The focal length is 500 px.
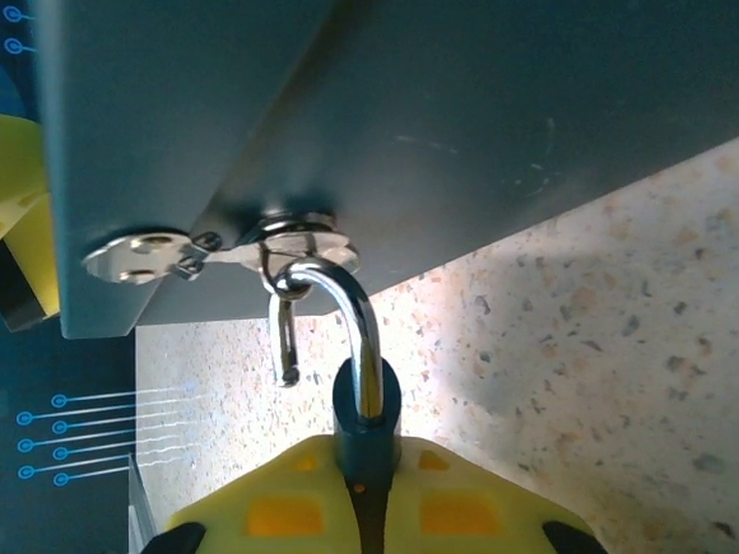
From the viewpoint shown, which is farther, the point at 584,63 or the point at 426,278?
the point at 426,278

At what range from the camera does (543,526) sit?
0.062 m

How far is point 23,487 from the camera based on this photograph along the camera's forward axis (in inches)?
25.13

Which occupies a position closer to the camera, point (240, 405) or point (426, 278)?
point (426, 278)

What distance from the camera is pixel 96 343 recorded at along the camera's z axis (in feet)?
2.194

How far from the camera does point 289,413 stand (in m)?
0.190

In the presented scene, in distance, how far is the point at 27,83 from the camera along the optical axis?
605mm

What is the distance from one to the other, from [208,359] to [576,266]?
26.0 cm

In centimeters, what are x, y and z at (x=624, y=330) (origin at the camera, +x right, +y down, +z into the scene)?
(3.9, 0.8, 7.6)

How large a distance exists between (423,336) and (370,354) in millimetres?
49

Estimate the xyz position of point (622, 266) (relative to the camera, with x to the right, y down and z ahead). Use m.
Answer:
(0.039, -0.002, 0.076)

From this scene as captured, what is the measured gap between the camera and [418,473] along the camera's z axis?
0.251ft

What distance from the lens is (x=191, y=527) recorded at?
0.203 ft

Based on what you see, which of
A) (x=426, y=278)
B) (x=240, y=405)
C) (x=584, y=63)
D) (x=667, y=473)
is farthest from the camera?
(x=240, y=405)

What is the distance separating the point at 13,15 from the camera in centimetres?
59.2

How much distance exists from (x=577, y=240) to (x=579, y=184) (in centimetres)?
1.2

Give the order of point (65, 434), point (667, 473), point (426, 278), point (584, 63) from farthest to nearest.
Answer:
point (65, 434) → point (426, 278) → point (667, 473) → point (584, 63)

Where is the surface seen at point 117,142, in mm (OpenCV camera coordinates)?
(-26, -14, 50)

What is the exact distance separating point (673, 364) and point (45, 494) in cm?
80.2

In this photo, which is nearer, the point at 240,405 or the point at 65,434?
the point at 240,405

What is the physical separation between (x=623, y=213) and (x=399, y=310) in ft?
0.206

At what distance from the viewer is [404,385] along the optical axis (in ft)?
0.414
